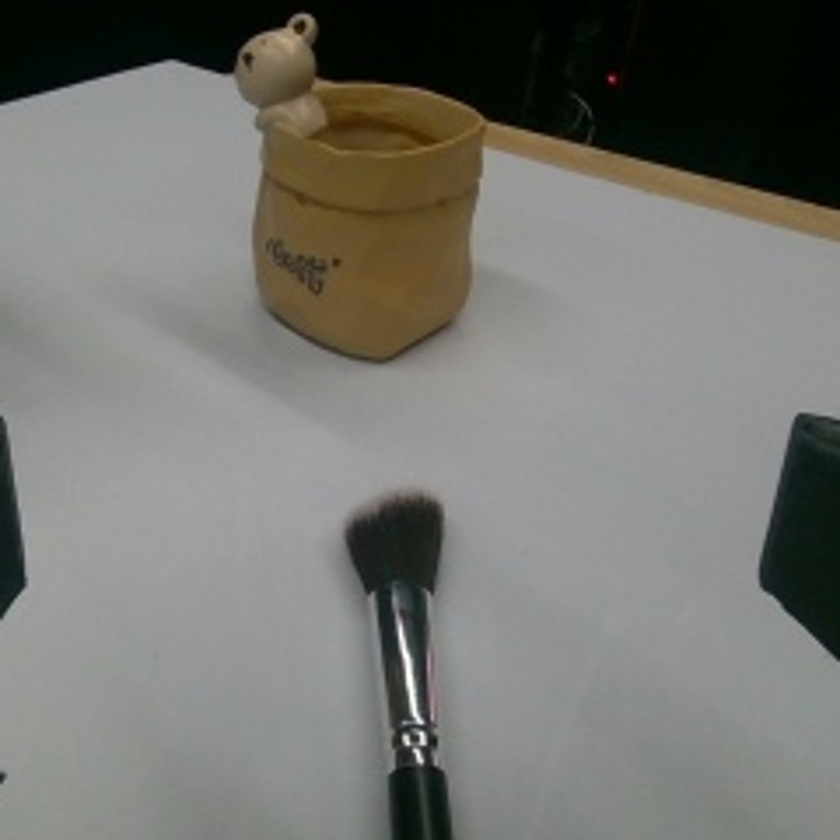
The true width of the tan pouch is 7.6 centimetres.
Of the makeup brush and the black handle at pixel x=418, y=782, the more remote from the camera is the makeup brush.
